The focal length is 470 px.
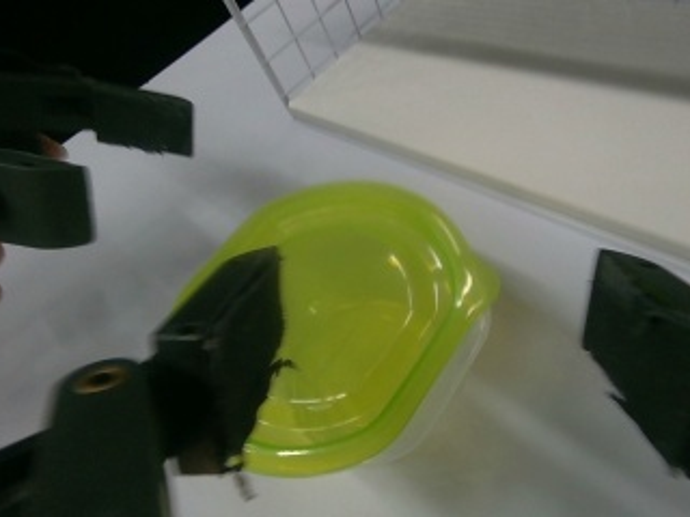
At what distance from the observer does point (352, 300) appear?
15.7 cm

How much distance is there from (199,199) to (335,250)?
0.181 m

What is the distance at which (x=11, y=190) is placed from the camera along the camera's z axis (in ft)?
0.391

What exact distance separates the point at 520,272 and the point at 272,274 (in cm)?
14.1

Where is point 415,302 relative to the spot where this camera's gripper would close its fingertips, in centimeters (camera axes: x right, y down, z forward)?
(0.3, 0.5, 3.4)

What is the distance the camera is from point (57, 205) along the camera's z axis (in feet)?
0.399

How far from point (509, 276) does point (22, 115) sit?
0.201m

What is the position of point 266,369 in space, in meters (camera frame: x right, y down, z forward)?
(-0.014, 0.021, 0.089)

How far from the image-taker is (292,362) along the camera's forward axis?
0.146m

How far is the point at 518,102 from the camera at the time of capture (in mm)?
242

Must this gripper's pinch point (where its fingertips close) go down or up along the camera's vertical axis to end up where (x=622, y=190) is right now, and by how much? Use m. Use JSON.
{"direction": "up", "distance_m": 0.037}

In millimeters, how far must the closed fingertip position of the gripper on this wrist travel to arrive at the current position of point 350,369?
43

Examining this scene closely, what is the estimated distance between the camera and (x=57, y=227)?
4.88 inches

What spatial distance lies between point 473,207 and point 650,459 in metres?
0.131

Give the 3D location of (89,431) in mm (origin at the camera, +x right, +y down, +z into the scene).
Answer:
(-31, 21, 59)

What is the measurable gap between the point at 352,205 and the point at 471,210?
84mm

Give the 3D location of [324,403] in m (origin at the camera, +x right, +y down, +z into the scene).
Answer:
(-0.006, 0.043, 0.137)

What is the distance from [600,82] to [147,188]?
0.986 feet

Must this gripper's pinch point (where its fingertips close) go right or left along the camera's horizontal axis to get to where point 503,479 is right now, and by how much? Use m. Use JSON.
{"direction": "right", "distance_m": 0.036}

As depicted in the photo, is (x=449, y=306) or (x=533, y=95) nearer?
(x=449, y=306)

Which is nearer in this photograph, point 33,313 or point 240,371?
point 240,371

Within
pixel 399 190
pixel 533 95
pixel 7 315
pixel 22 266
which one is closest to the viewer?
pixel 399 190

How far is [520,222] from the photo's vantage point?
214 mm

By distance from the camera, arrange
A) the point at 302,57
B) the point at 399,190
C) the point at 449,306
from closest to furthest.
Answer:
1. the point at 449,306
2. the point at 399,190
3. the point at 302,57

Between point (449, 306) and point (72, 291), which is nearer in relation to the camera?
point (449, 306)

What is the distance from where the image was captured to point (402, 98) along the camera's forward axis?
28.1cm

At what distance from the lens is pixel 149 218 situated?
12.88 inches
